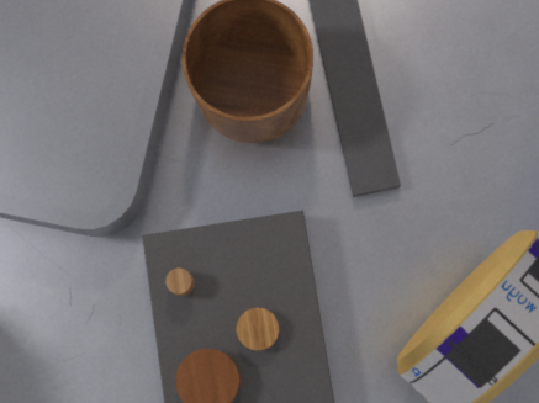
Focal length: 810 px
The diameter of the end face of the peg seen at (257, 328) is 0.8 inches.
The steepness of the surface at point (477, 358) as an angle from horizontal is 29°.
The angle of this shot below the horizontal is 78°.
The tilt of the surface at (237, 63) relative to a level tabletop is 0°.
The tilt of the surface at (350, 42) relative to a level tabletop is 0°.
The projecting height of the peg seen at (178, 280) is 0.4 inches.
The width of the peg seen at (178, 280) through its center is 0.5 inches.
